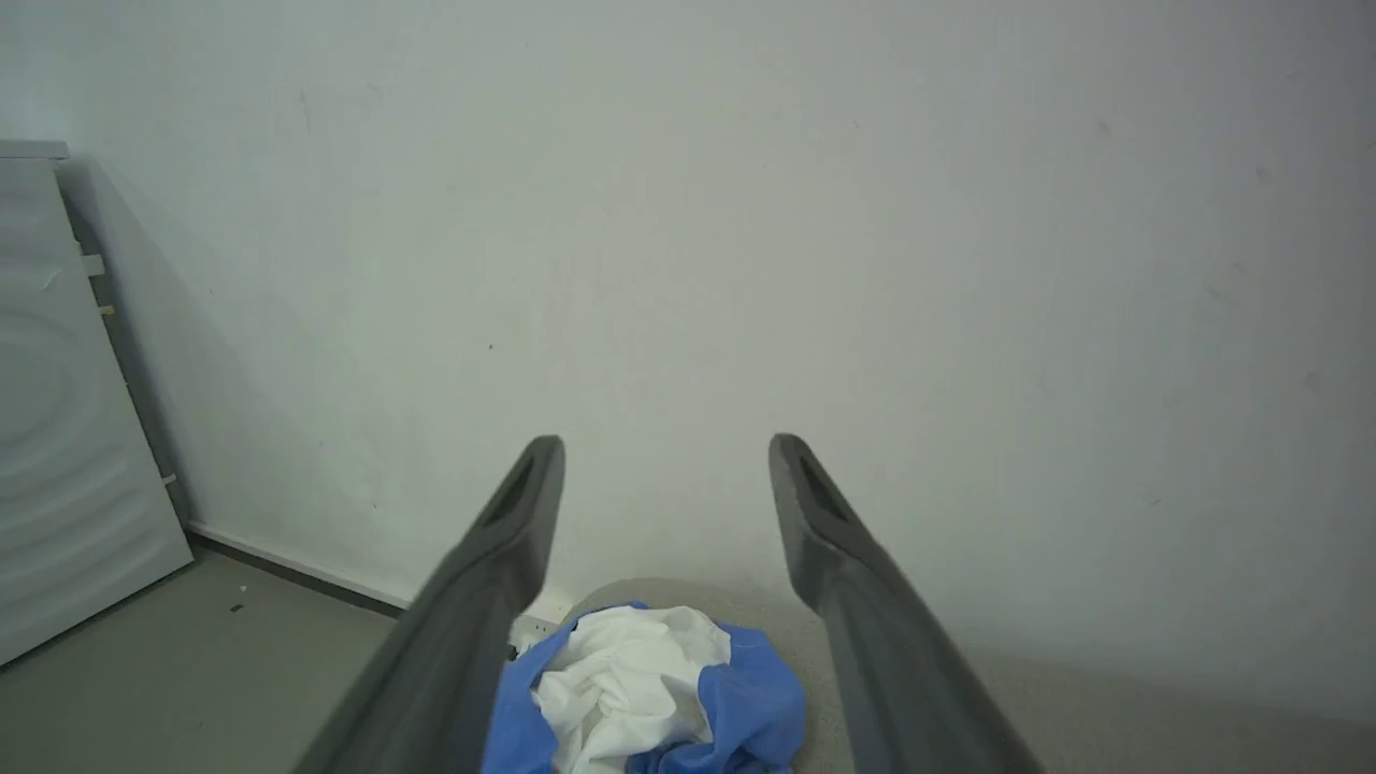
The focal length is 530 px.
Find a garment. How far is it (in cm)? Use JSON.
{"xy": [661, 689], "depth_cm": 33.6}
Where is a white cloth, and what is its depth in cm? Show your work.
Location: (614, 691)
Endpoints: (533, 690), (696, 690)
Size in the image = 696 - 533 = 163 px
Actual size: about 11.5 cm
Depth = focal length * actual size / size in the image = 530 * 11.5 / 163 = 37.4 cm
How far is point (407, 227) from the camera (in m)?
0.673
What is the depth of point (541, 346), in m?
0.664
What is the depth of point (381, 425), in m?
0.819
